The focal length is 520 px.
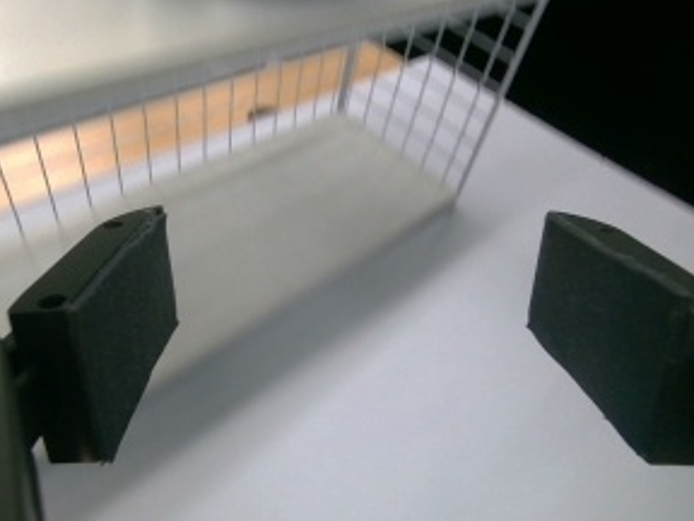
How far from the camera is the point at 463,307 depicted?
15.73 inches

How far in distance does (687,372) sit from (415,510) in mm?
247

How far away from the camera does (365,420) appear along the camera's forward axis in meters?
0.323

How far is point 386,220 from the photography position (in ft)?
1.412

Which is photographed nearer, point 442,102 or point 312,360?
point 312,360

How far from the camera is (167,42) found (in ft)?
0.609

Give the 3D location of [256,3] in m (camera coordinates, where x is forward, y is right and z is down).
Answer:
(0.221, -0.039, -0.110)

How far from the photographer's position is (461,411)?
341mm

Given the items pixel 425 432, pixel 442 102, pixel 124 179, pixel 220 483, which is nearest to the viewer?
pixel 220 483

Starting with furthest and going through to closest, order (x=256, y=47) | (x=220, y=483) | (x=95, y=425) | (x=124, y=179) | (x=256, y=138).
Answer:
(x=256, y=138)
(x=124, y=179)
(x=220, y=483)
(x=256, y=47)
(x=95, y=425)

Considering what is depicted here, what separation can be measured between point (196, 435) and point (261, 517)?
0.058 meters

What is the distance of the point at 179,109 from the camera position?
0.482 meters

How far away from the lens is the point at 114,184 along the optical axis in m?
0.399

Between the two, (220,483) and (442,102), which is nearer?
(220,483)

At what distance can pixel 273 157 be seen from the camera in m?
0.459

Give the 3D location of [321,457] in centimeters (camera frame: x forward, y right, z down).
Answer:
(30.1, -1.5, 11.3)

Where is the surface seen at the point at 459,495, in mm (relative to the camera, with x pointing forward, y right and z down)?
(303, 63, 134)

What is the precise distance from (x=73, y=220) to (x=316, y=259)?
178 millimetres

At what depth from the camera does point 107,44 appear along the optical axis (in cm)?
17.7

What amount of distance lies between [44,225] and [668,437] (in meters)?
0.385

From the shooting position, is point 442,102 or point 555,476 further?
point 442,102

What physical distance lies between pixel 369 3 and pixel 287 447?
0.784 ft
